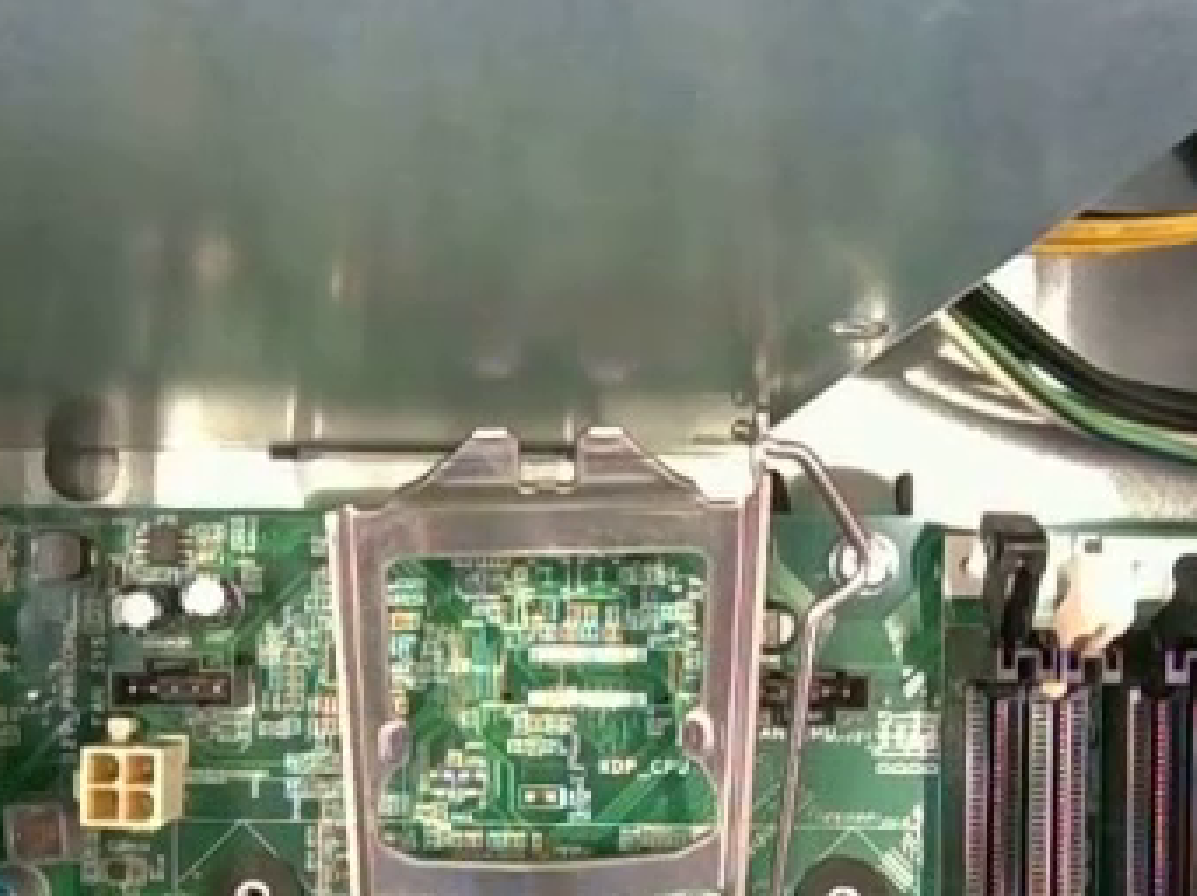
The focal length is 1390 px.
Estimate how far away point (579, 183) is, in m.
0.08
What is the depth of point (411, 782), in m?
0.18
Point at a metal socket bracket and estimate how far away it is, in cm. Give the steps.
Position in the image: (484, 505)
Opposite edges: (343, 691), (753, 684)
Apparent size = √((753 - 343)² + (691 - 684)²) = 410 px
Real size ≈ 4.8 cm
Depth = focal length × real size / apparent size = 1390 × 4.8 / 410 = 16.3 cm
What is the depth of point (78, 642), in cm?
17.8
